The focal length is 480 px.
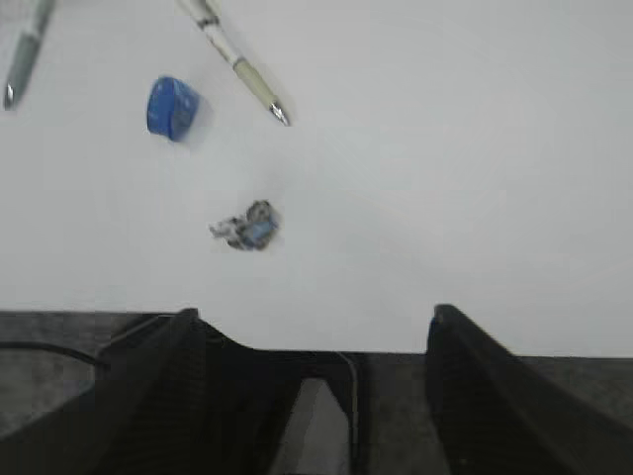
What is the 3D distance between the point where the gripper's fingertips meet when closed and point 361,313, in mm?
219

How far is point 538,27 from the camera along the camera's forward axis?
0.33m

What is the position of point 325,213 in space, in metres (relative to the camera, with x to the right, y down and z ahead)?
(0.005, -0.004, 0.339)

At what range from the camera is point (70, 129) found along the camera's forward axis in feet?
1.19

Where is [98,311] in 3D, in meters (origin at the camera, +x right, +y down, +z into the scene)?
(-0.161, 0.067, 0.357)

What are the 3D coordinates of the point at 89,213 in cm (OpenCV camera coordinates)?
(-16.8, -0.4, 35.9)

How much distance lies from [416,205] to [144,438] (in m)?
0.27

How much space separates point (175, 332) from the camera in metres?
0.10

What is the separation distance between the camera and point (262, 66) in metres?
0.35

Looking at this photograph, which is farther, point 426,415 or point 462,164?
point 426,415

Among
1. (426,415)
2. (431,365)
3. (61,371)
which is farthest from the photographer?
(61,371)

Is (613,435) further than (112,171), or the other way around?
(112,171)

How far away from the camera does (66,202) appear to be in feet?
1.19

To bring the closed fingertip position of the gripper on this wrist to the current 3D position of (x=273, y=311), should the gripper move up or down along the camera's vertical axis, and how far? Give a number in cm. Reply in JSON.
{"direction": "down", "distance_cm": 3.9}

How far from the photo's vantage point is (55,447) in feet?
0.21

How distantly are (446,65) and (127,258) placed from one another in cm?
26.4

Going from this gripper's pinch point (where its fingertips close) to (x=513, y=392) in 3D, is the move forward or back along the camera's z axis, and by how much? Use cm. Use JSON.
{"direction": "back", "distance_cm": 4.1}

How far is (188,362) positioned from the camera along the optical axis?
0.338 feet

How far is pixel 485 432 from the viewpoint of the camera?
8.5 centimetres

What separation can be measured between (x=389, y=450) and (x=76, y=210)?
89.6cm

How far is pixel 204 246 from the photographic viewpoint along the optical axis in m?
0.35

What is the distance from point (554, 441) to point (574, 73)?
31.9 centimetres

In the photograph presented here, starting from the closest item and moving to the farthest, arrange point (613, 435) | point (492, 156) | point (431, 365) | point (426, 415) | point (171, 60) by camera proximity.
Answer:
point (613, 435), point (431, 365), point (492, 156), point (171, 60), point (426, 415)

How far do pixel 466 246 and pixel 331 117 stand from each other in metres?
0.13

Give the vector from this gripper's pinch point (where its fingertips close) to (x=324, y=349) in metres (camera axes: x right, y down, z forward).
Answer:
(0.006, 0.065, 0.215)

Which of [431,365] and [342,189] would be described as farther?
[342,189]

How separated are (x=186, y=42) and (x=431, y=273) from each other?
0.24 metres
